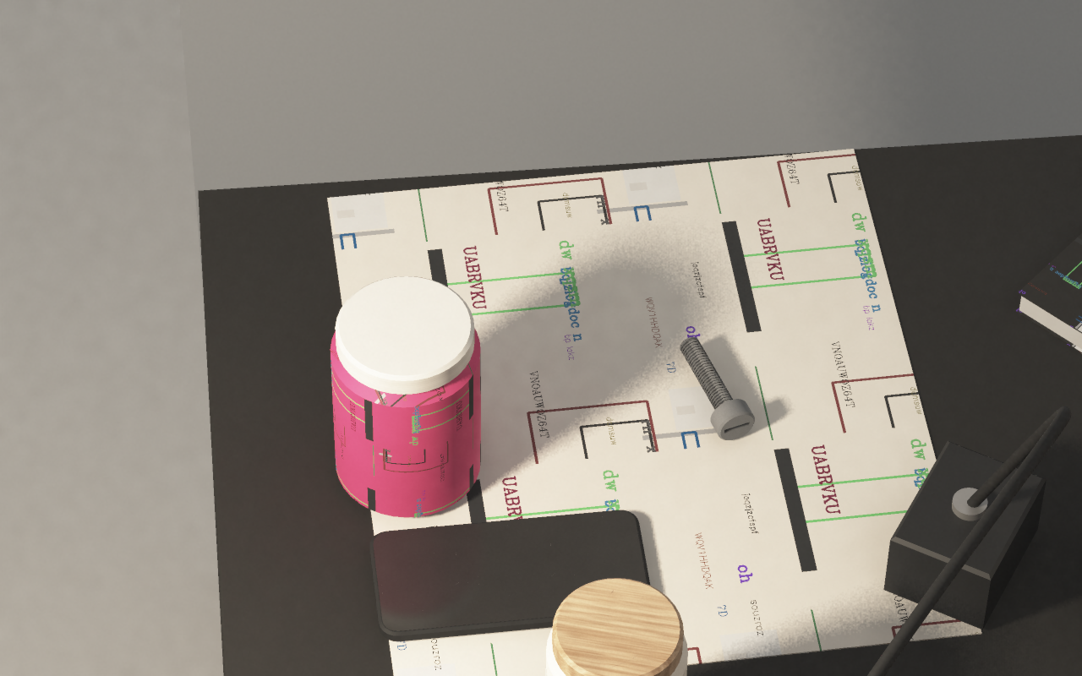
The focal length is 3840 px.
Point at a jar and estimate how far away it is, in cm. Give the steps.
Location: (407, 396)
Endpoints: (405, 276), (405, 516)
Apparent size = 516 - 276 = 240 px
True size ≈ 13.5 cm
Distance = focal length × true size / apparent size = 3840 × 13.5 / 240 = 216.0 cm
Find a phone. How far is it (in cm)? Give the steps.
Location: (497, 571)
Endpoints: (374, 588), (645, 563)
Apparent size = √((645 - 374)² + (588 - 563)²) = 272 px
True size ≈ 14.8 cm
Distance = focal length × true size / apparent size = 3840 × 14.8 / 272 = 208.9 cm
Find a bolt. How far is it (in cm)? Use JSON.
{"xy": [727, 409], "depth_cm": 214.2}
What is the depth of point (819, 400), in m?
2.177
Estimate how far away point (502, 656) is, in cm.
205.7
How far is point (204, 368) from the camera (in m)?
3.322
